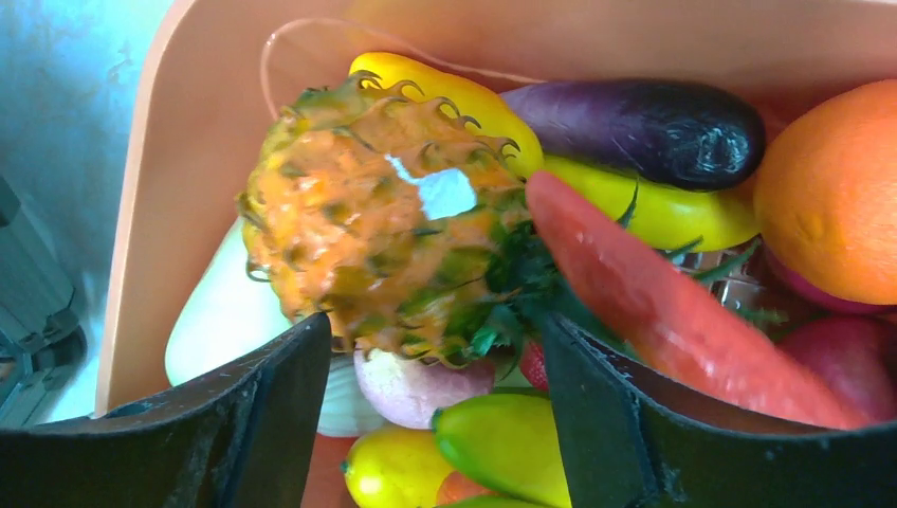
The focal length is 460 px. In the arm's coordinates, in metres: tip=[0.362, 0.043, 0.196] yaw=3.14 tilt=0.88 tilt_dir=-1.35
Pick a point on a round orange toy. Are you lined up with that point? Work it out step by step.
Round orange toy: pixel (836, 201)
Spot straight below the gripper: (436, 320)
Error right in the picture ≈ 0.123 m
Error up in the picture ≈ 0.038 m
Picture right, in the arm's axes = (cos(yaw), sin(yaw)) = (cos(3.14), sin(3.14)) = (-1.000, 0.002)
Picture up, in the arm's axes = (-sin(yaw), cos(yaw)) = (-0.002, -1.000)
Move = error right · picture right + error up · picture up = 0.123 · (-1.000, 0.002) + 0.038 · (-0.002, -1.000) = (-0.123, -0.038) m
Target = tip + move = (0.362, 0.043) + (-0.123, -0.038) = (0.239, 0.005) m
Length of the move = √((-0.123)² + (-0.038)²) = 0.129 m
Lined up (within 0.02 m)? 0.129 ≥ 0.02, so no
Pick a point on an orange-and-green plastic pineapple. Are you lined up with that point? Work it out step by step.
Orange-and-green plastic pineapple: pixel (360, 233)
Spot straight below the gripper: (436, 320)
Error right in the picture ≈ -0.014 m
Error up in the picture ≈ 0.027 m
Picture right, in the arm's axes = (cos(yaw), sin(yaw)) = (cos(3.14), sin(3.14)) = (-1.000, 0.002)
Picture up, in the arm's axes = (-sin(yaw), cos(yaw)) = (-0.002, -1.000)
Move = error right · picture right + error up · picture up = -0.014 · (-1.000, 0.002) + 0.027 · (-0.002, -1.000) = (0.014, -0.027) m
Target = tip + move = (0.362, 0.043) + (0.014, -0.027) = (0.376, 0.016) m
Length of the move = √(0.014² + (-0.027)²) = 0.030 m
Lined up (within 0.02 m)? 0.030 ≥ 0.02, so no
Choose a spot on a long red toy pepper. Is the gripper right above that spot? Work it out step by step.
Long red toy pepper: pixel (645, 307)
Spot straight below the gripper: (436, 320)
Error right in the picture ≈ 0.061 m
Error up in the picture ≈ 0.007 m
Picture right, in the arm's axes = (cos(yaw), sin(yaw)) = (cos(3.14), sin(3.14)) = (-1.000, 0.002)
Picture up, in the arm's axes = (-sin(yaw), cos(yaw)) = (-0.002, -1.000)
Move = error right · picture right + error up · picture up = 0.061 · (-1.000, 0.002) + 0.007 · (-0.002, -1.000) = (-0.061, -0.007) m
Target = tip + move = (0.362, 0.043) + (-0.061, -0.007) = (0.301, 0.036) m
Length of the move = √((-0.061)² + (-0.007)²) = 0.061 m
Lined up (within 0.02 m)? 0.061 ≥ 0.02, so no
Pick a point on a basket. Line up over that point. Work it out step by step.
Basket: pixel (175, 169)
Spot straight below the gripper: (436, 320)
Error right in the picture ≈ -0.124 m
Error up in the picture ≈ 0.057 m
Picture right, in the arm's axes = (cos(yaw), sin(yaw)) = (cos(3.14), sin(3.14)) = (-1.000, 0.002)
Picture up, in the arm's axes = (-sin(yaw), cos(yaw)) = (-0.002, -1.000)
Move = error right · picture right + error up · picture up = -0.124 · (-1.000, 0.002) + 0.057 · (-0.002, -1.000) = (0.124, -0.057) m
Target = tip + move = (0.362, 0.043) + (0.124, -0.057) = (0.486, -0.014) m
Length of the move = √(0.124² + (-0.057)²) = 0.136 m
Lined up already (within 0.02 m)? 0.136 ≥ 0.02, so no
